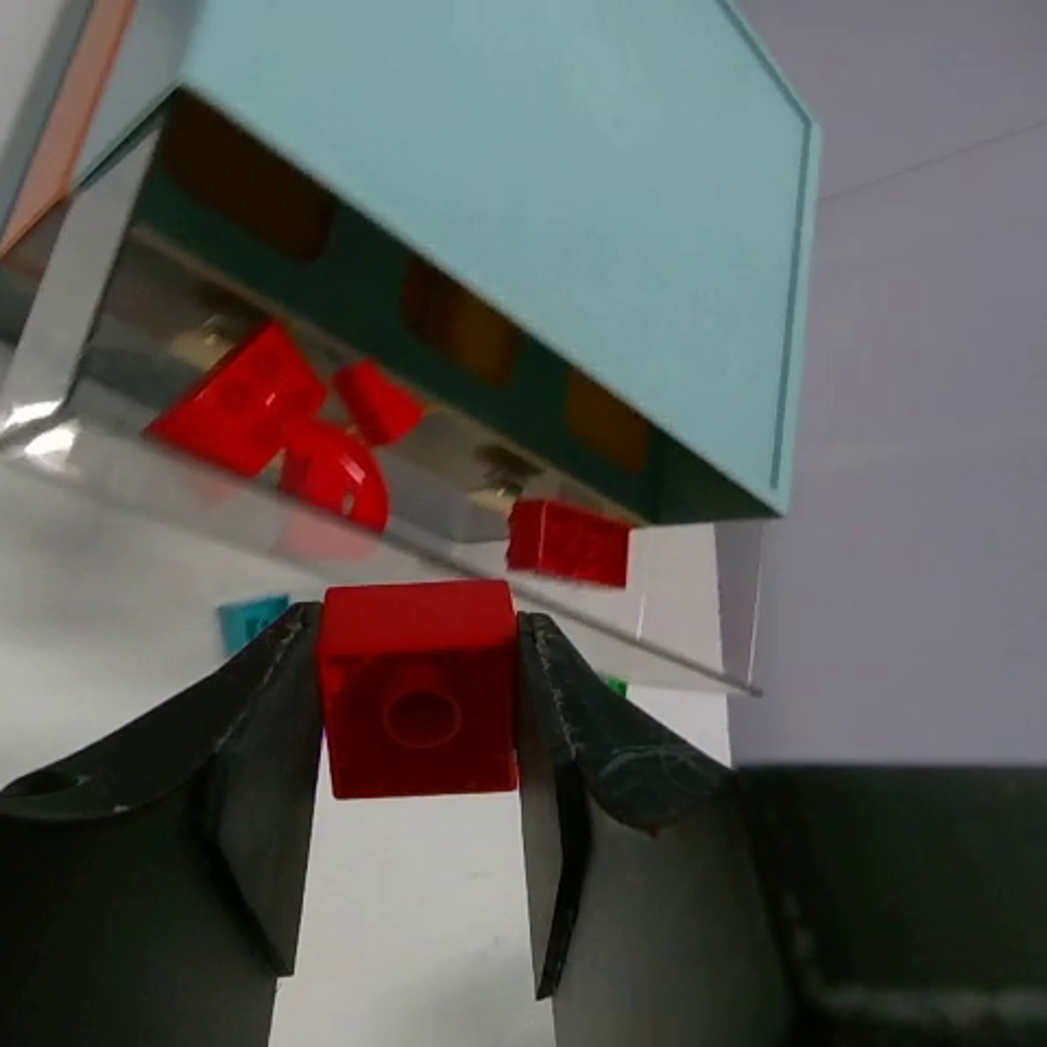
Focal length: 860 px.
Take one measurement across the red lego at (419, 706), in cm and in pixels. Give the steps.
True size ≈ 3.6 cm
Edges: (414, 585), (424, 794)
Size in the image = √((424 − 414)² + (794 − 585)²) = 209 px
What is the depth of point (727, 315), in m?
0.395
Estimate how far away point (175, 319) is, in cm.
33.3
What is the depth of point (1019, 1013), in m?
0.029
